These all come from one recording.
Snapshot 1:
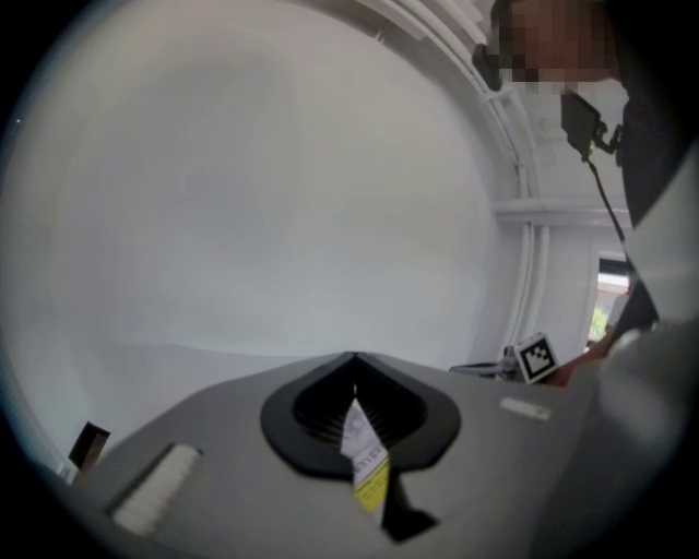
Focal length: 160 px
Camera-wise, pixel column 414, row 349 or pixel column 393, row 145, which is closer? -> The closer one is pixel column 393, row 145.
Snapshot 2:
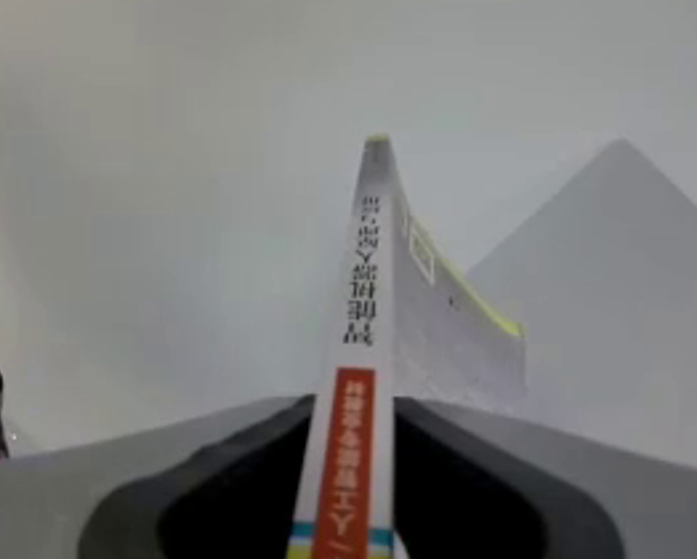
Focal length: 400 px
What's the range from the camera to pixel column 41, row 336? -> Around 36.3 in.
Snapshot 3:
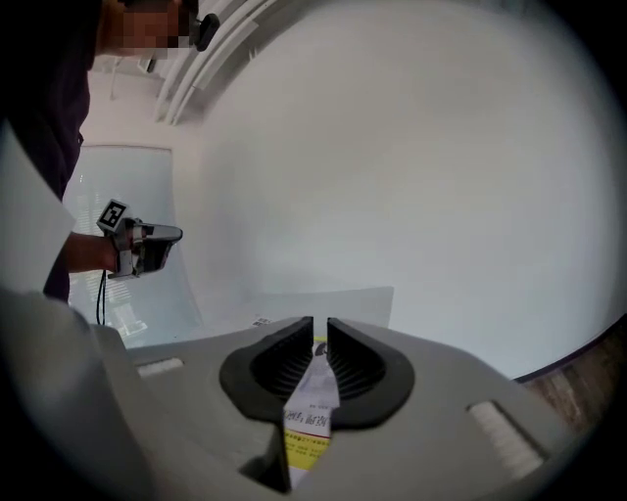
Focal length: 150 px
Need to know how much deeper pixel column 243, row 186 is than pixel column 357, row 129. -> Pixel column 243, row 186 is farther by 12.1 in.
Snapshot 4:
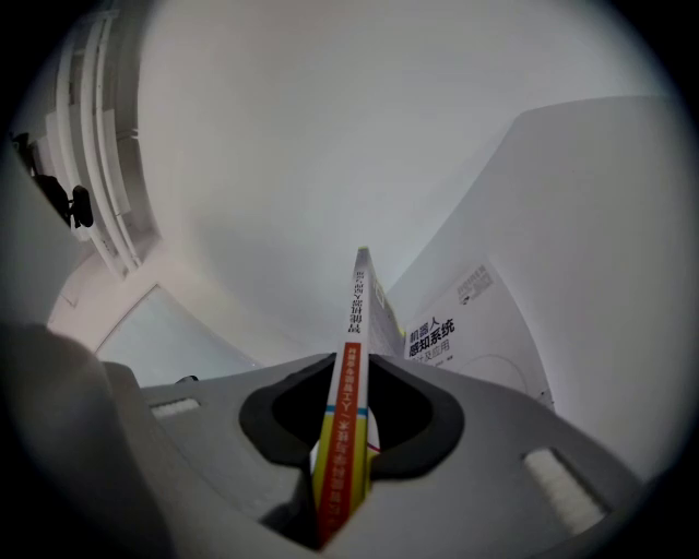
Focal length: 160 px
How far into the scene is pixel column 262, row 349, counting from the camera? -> About 37.9 in.
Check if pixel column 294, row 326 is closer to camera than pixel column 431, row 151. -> Nope
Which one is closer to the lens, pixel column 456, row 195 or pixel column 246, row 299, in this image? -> Going with pixel column 456, row 195.
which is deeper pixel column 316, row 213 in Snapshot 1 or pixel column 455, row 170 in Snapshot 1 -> pixel column 455, row 170 in Snapshot 1
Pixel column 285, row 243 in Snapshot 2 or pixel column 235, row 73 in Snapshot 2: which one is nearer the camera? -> Pixel column 235, row 73 in Snapshot 2 is nearer the lens.
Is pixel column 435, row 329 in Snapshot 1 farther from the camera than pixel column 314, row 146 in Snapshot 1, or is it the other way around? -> Pixel column 435, row 329 in Snapshot 1, by depth.
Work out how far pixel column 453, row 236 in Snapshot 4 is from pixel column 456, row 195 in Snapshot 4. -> It's about 4.1 in.
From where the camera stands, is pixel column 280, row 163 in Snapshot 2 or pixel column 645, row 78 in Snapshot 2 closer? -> Pixel column 645, row 78 in Snapshot 2 is nearer.
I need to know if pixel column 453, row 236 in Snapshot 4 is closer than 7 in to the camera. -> Nope
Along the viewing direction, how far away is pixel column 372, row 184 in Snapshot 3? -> Somewhere near 17.9 in.
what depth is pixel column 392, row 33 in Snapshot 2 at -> Depth: 16.0 in.
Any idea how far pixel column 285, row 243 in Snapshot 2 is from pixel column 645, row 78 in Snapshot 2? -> Around 22.0 in.
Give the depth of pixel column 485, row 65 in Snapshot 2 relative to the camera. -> 15.7 in from the camera.
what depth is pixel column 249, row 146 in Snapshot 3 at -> The camera is 26.6 in from pixel column 249, row 146 in Snapshot 3.
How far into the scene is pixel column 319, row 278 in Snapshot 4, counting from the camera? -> 27.8 in, roughly.
